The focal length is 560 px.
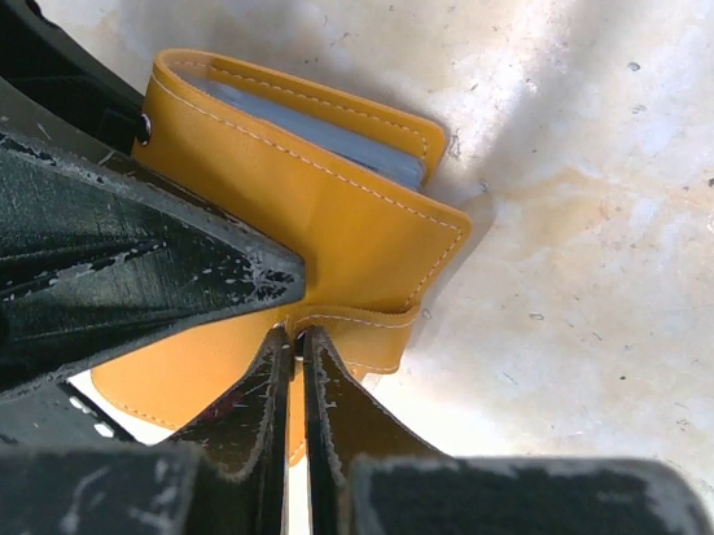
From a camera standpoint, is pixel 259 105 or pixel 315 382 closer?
pixel 315 382

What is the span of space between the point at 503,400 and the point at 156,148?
0.364 feet

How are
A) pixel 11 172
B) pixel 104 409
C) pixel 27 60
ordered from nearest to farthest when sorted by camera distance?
pixel 11 172
pixel 27 60
pixel 104 409

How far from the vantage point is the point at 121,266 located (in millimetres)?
116

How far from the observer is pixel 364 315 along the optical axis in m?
0.146

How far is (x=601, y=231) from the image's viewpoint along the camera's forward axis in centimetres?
13.1

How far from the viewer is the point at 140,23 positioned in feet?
0.532

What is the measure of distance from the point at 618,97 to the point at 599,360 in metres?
0.062

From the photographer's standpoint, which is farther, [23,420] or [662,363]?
[23,420]

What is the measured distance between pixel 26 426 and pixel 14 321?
19.0 cm

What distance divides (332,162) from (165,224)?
38 mm

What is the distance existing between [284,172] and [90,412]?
0.182 m

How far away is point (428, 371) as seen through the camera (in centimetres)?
16.3

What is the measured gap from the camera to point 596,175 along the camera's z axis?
0.127m

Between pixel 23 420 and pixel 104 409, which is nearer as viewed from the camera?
pixel 104 409

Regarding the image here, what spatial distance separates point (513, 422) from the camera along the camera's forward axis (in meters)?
0.158

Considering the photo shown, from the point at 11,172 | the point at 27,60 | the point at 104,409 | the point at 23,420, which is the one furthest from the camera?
the point at 23,420

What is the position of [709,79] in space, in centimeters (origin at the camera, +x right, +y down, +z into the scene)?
(6.8, -3.7, 11.3)

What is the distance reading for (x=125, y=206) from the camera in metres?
0.109

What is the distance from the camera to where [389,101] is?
0.460ft

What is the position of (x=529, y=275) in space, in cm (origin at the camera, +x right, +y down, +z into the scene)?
(4.2, 0.2, 14.1)

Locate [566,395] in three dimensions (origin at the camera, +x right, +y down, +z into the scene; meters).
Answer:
(0.054, 0.033, 0.149)

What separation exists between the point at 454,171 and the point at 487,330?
1.70 inches
